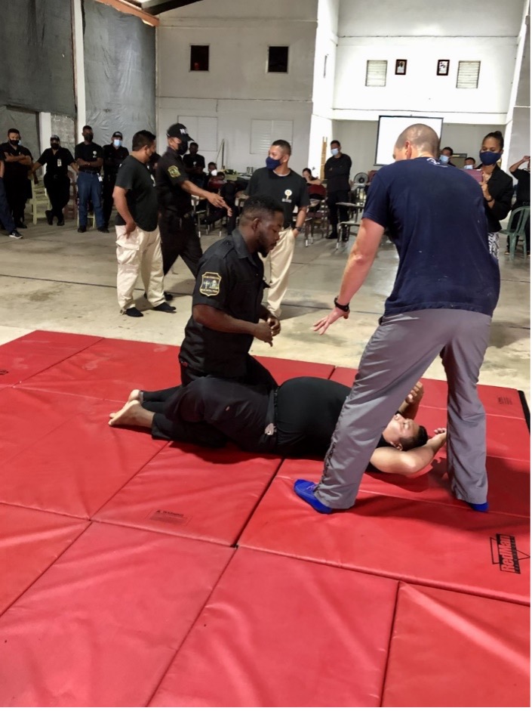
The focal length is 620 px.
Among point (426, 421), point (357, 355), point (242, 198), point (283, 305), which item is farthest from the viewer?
point (242, 198)

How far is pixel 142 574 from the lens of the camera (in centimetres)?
214

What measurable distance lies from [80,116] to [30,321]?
10085 mm

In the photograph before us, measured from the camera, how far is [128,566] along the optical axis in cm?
217

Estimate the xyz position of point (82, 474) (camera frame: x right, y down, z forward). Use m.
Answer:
(-0.82, 0.53, 2.77)

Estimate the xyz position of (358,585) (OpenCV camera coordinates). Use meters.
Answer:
(0.32, 0.79, 2.13)

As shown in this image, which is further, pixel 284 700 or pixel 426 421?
pixel 426 421

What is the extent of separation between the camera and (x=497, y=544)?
2402mm

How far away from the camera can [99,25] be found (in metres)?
14.0

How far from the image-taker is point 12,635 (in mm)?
1854

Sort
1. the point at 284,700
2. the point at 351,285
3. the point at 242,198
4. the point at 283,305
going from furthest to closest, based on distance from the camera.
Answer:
1. the point at 242,198
2. the point at 283,305
3. the point at 351,285
4. the point at 284,700

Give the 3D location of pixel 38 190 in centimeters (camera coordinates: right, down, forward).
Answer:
(-432, -313, 1173)

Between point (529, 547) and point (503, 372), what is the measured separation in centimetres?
234

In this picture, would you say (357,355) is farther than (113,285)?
No

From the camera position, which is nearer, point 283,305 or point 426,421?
point 426,421

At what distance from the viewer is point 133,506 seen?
8.29ft

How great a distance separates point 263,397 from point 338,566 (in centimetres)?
95

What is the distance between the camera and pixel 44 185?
471 inches

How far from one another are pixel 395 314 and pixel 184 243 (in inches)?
146

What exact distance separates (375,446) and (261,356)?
7.24 feet

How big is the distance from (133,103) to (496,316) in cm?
1275

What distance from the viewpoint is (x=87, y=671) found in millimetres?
1737

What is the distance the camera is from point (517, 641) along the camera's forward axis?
1.92 metres
